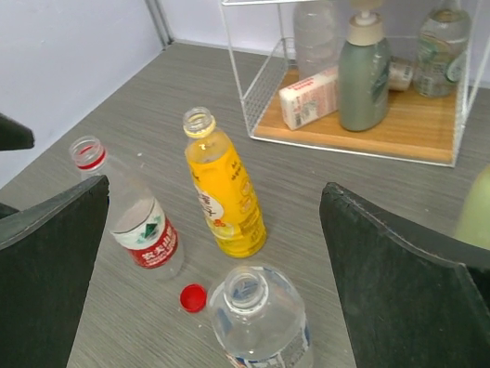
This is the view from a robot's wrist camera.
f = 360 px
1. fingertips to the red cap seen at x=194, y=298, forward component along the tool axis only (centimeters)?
5.6 cm
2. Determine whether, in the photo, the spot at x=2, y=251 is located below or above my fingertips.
below
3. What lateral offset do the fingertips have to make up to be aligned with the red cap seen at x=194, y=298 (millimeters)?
left 27 mm
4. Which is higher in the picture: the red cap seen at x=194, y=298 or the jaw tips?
the jaw tips
